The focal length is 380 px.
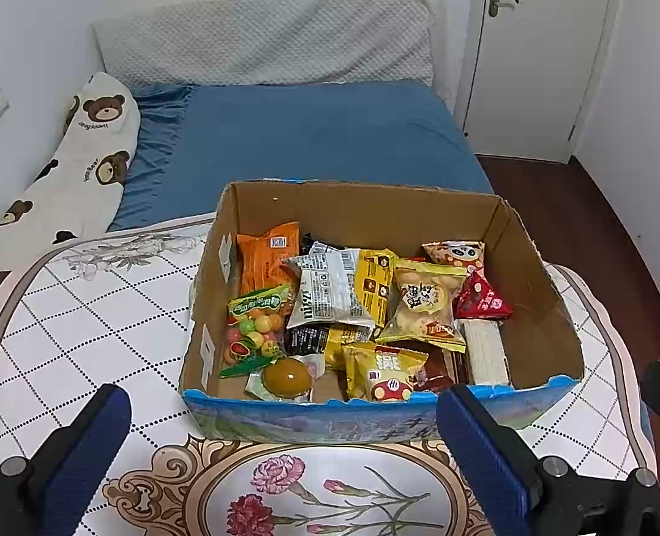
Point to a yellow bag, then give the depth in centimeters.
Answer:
(426, 300), 36.8 centimeters

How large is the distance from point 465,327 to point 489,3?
63.60 inches

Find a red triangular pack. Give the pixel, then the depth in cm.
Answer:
(477, 300), 38.2 cm

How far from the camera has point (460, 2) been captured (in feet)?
4.139

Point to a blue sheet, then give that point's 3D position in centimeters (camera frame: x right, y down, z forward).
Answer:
(310, 131), at (-5.6, -45.9, 120.9)

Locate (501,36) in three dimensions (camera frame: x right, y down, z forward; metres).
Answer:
(0.837, -1.062, 1.379)

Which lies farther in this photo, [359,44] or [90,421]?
[359,44]

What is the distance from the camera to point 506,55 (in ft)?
4.778

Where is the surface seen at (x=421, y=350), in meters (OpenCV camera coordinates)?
(0.092, 0.081, 0.362)

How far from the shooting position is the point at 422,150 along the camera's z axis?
116.0cm

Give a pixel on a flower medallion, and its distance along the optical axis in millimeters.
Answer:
(329,517), 267 millimeters

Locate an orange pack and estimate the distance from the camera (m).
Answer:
[264,256], 0.393 m

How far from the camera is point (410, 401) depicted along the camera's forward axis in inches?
9.23

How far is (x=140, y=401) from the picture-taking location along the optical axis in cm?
29.8

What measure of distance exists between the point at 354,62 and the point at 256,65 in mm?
411

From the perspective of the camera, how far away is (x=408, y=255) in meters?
0.471

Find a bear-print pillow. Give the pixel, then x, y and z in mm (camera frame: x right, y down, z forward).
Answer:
(76, 174), at (-777, -302, 956)

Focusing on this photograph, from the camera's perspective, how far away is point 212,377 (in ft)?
1.035

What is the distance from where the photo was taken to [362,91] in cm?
140.4

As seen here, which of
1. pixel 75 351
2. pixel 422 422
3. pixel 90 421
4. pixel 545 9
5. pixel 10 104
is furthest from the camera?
pixel 545 9

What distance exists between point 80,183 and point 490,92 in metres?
1.823

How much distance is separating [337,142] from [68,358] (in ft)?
3.413

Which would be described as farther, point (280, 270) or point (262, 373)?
point (280, 270)
